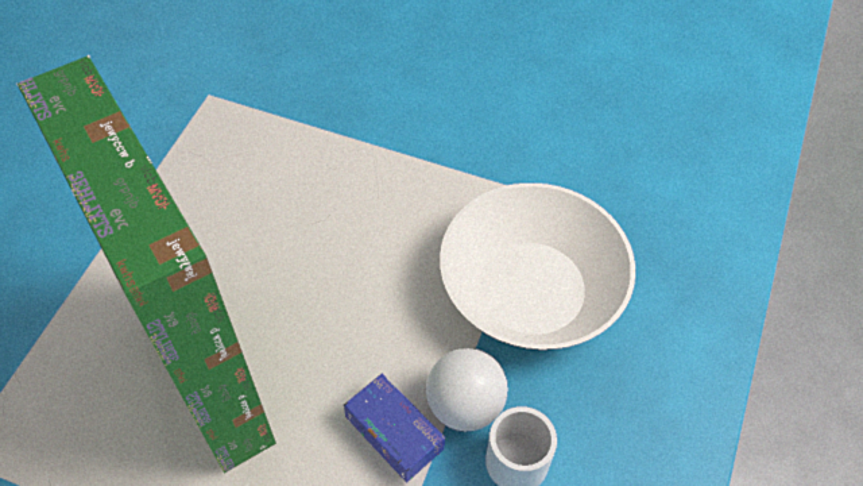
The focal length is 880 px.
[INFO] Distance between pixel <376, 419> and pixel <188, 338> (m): 0.187 m
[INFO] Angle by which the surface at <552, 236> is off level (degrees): 51 degrees
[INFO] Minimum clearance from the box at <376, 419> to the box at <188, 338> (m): 0.051 m
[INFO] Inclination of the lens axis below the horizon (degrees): 57 degrees
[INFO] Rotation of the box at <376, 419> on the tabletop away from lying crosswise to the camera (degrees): 47 degrees
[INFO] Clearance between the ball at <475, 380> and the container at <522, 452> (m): 0.005 m
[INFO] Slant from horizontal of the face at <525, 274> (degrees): 0 degrees
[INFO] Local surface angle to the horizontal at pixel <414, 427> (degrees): 0 degrees
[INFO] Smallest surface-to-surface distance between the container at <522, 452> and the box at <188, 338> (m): 0.148 m
